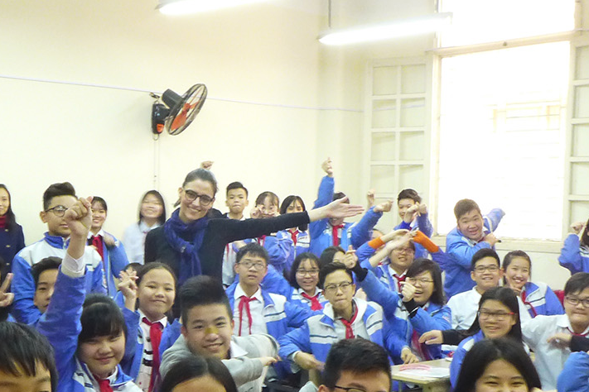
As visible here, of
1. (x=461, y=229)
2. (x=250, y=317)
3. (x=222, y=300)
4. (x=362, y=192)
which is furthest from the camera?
(x=362, y=192)

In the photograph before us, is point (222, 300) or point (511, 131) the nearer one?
point (222, 300)

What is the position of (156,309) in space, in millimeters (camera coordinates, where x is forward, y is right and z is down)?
(3349, -551, 456)

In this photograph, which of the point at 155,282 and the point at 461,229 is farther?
the point at 461,229

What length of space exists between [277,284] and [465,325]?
1.37m

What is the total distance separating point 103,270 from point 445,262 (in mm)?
2641

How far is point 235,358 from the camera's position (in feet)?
9.65

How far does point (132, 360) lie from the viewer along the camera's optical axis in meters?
3.04

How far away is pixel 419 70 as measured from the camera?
923 centimetres

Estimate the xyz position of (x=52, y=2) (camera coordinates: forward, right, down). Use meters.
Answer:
(7.19, -2.04, -1.62)

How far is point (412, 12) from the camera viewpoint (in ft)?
30.4

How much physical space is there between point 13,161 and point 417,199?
3385 millimetres

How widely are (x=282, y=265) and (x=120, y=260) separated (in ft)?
5.31

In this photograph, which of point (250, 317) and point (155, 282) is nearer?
point (155, 282)

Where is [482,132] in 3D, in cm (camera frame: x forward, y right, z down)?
(883, 189, -63)

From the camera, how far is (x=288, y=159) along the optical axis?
9204 mm

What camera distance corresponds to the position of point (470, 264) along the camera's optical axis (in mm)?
6220

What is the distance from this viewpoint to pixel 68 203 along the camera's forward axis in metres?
5.11

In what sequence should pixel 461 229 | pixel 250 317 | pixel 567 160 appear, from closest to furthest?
1. pixel 250 317
2. pixel 461 229
3. pixel 567 160

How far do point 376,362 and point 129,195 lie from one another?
5853 mm

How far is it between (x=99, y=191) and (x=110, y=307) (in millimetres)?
4931

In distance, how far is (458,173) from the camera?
8.98 m

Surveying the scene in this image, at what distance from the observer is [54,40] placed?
720 cm
